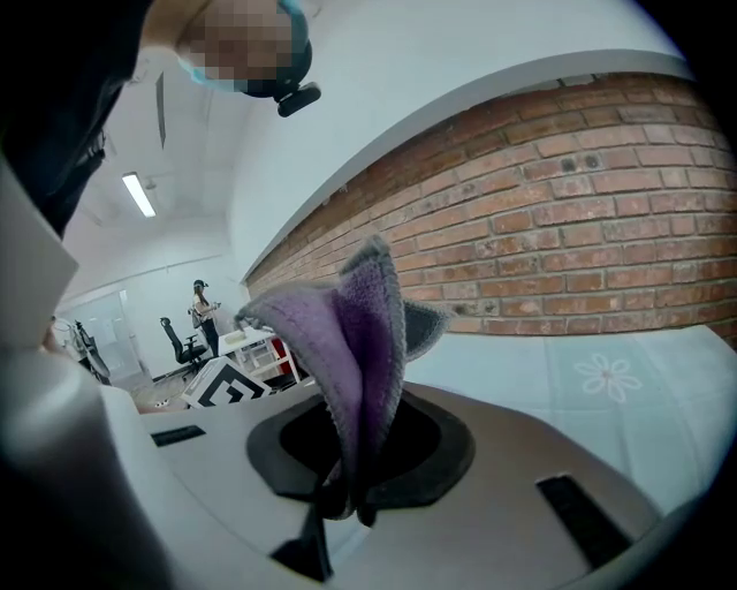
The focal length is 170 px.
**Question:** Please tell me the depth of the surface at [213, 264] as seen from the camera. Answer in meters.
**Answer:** It's roughly 2.754 m from the lens.

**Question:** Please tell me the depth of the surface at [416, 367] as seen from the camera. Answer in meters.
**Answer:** It's roughly 0.439 m from the lens.

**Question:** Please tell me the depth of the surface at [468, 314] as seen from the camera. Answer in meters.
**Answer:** It's roughly 0.506 m from the lens.

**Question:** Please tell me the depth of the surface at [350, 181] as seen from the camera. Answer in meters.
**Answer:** It's roughly 0.701 m from the lens.

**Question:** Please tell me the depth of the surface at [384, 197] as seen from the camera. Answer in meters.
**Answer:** It's roughly 0.616 m from the lens.

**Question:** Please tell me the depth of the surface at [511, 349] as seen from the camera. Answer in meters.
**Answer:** It's roughly 0.367 m from the lens.

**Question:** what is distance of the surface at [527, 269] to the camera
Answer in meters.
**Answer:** It's roughly 0.360 m from the lens.

